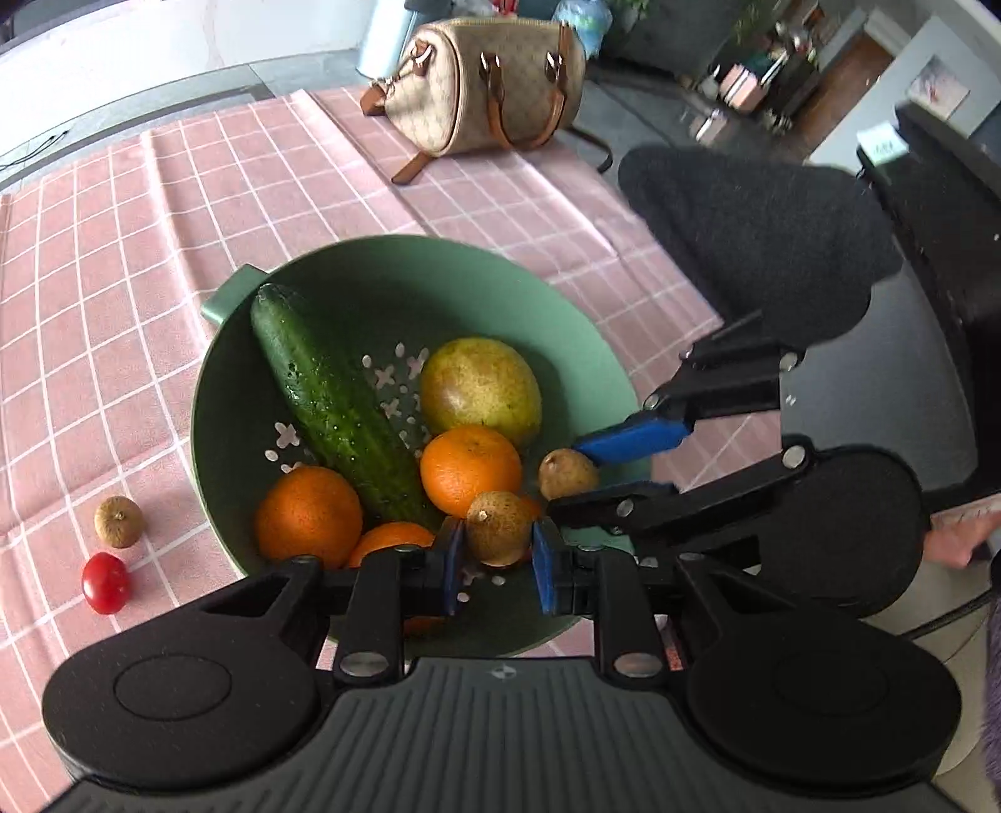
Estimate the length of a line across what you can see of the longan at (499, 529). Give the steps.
Real size ≈ 2.4 cm
Edges: (490, 566), (509, 492)
Size in the image = √((509 − 490)² + (566 − 492)²) = 76 px
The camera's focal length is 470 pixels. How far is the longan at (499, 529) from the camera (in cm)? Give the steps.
Depth = focal length × real size / size in the image = 470 × 2.4 / 76 = 14.8 cm
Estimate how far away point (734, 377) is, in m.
0.15
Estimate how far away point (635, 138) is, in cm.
164.4
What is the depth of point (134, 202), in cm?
24.9
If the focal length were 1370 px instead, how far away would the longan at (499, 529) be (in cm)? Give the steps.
Depth = focal length × real size / size in the image = 1370 × 2.4 / 76 = 43.3 cm
